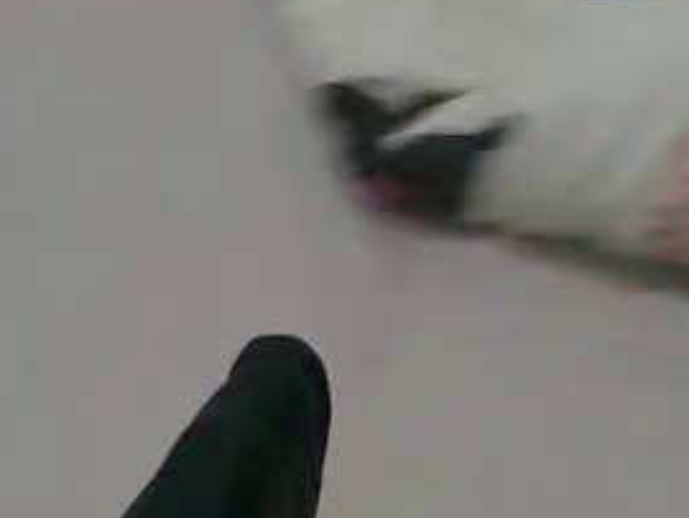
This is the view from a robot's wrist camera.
[INFO] more distant: point x=128, y=47 or point x=386, y=266: point x=128, y=47
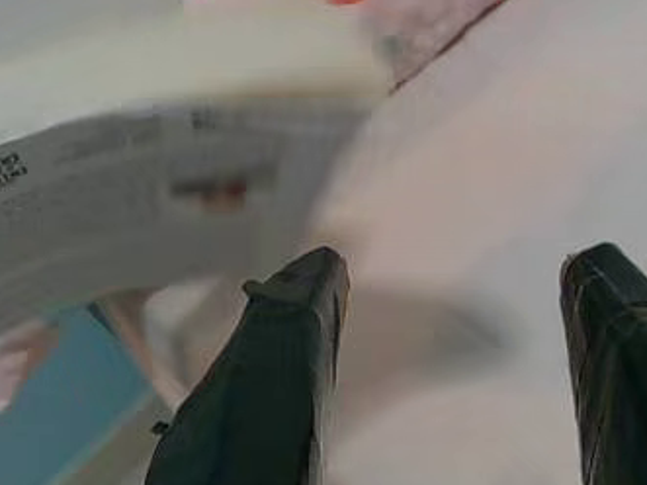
[INFO] more distant: point x=223, y=419 or point x=603, y=85: point x=603, y=85
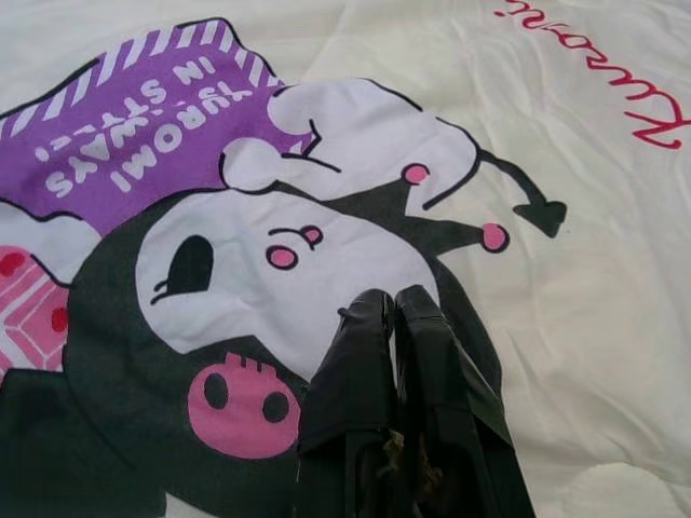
[INFO] more distant: point x=639, y=307 or point x=48, y=476: point x=639, y=307
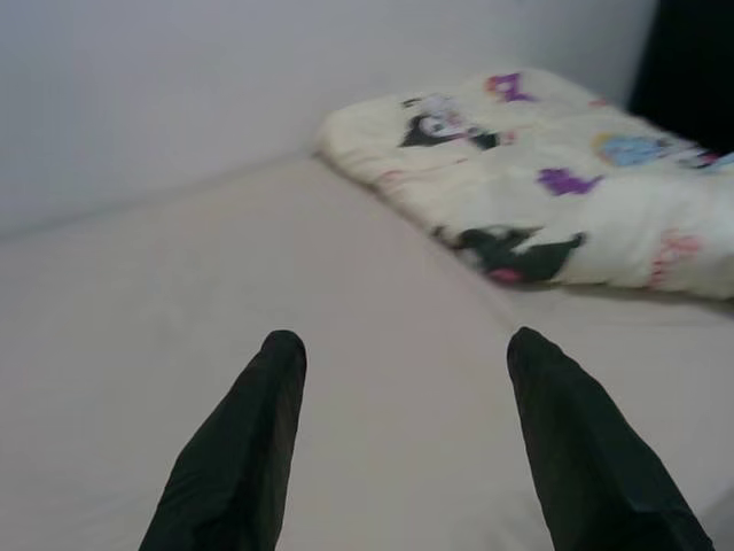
[INFO] more distant: point x=651, y=140 or point x=552, y=195: point x=651, y=140
